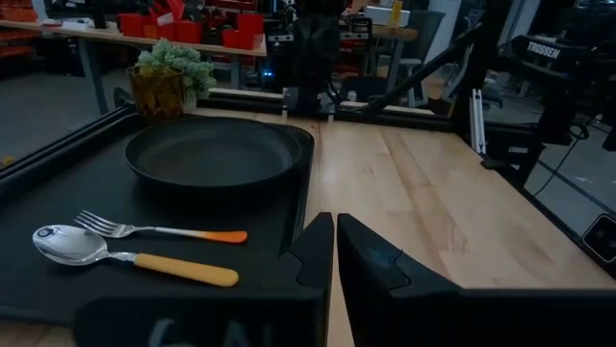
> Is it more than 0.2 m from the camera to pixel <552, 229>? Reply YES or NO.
YES
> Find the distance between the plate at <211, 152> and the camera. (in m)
Close to 0.51 m.
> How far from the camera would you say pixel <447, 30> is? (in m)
Estimated at 3.95 m.
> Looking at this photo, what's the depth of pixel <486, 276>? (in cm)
It's about 33 cm away.
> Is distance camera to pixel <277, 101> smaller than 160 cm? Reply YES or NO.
YES
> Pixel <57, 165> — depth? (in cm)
Approximately 42 cm.
